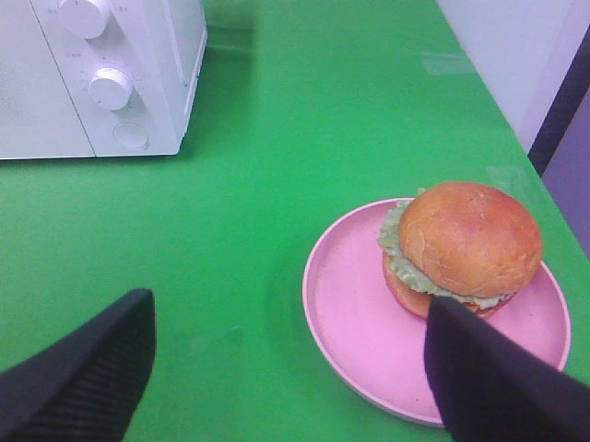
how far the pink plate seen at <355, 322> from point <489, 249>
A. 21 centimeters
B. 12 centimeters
B
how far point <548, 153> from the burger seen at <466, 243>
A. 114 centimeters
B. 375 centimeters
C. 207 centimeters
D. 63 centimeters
A
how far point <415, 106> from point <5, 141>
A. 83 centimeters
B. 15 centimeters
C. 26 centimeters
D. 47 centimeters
D
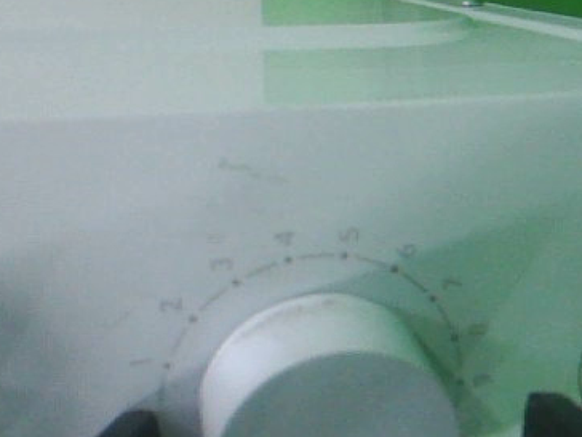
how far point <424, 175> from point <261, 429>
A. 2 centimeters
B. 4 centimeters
B
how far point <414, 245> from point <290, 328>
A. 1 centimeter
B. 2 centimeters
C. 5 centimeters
B
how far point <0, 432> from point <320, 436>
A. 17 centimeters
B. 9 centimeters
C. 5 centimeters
C
